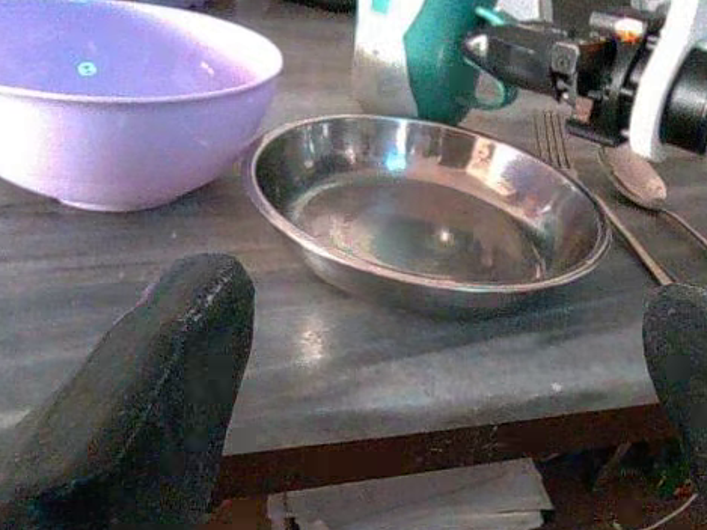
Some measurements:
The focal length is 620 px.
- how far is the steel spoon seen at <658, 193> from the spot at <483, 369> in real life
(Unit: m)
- Roughly 0.200 m.
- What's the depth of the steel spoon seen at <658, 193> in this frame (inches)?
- It's about 13.6 in away.
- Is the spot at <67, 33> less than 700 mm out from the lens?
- yes
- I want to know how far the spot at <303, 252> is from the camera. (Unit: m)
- Close to 0.226 m.
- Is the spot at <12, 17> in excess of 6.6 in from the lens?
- yes
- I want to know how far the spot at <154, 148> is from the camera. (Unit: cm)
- 22.8 cm, roughly.
